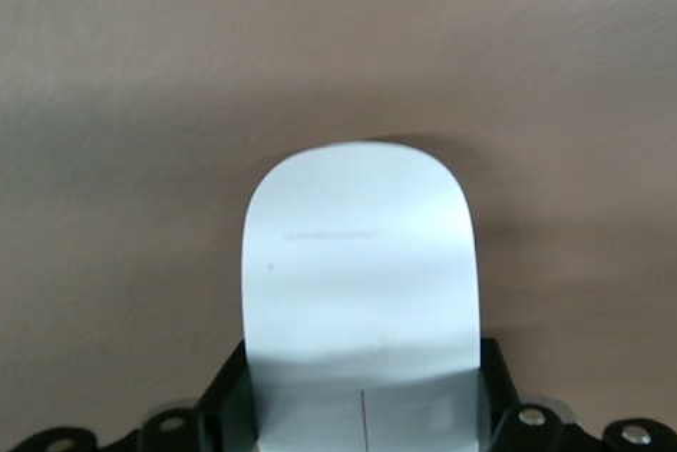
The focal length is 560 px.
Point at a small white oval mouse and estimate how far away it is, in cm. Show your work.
Location: (360, 297)
Edge pixels: (244, 317), (478, 317)
Apparent size = 478 − 244 = 234 px
True size ≈ 6.1 cm
Distance = focal length × true size / apparent size = 560 × 6.1 / 234 = 14.6 cm
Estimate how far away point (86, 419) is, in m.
0.170
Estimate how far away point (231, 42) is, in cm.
14.8
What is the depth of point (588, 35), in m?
0.147
